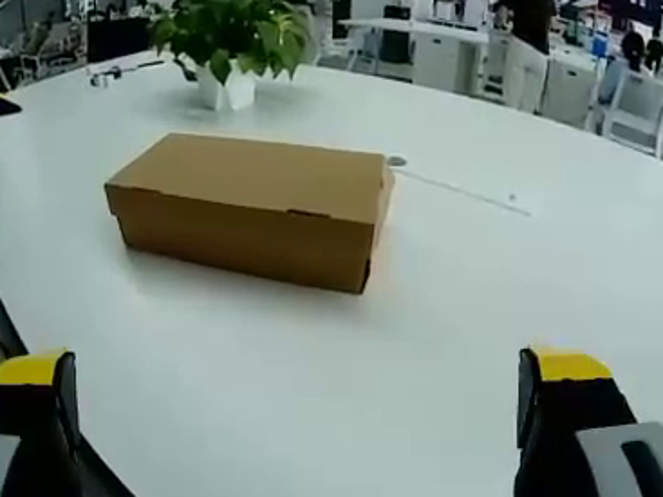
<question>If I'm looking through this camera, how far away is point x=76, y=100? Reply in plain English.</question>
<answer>It's about 95.5cm away.</answer>
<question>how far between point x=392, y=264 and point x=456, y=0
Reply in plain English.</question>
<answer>Roughly 576.7cm in a straight line.</answer>
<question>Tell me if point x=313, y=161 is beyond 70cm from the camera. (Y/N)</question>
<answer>N.</answer>
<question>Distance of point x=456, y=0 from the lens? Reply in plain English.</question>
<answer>It's about 455.2cm away.</answer>
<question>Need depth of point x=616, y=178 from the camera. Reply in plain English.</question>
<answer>Maybe 65.3cm.</answer>
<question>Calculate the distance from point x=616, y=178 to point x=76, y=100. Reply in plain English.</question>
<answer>About 151.7cm.</answer>
